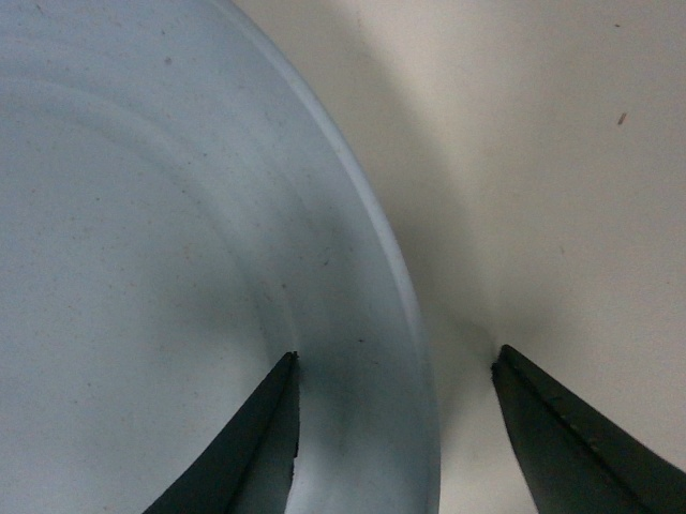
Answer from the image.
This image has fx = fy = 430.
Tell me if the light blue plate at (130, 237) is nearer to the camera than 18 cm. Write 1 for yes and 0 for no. 1
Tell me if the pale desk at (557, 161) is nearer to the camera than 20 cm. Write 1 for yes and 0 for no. 1
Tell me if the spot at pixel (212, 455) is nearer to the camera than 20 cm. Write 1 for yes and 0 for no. 1
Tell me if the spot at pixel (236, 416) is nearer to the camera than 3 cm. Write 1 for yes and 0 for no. 0
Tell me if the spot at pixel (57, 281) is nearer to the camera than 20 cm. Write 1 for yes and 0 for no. 1
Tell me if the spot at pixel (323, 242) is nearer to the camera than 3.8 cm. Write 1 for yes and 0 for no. 0
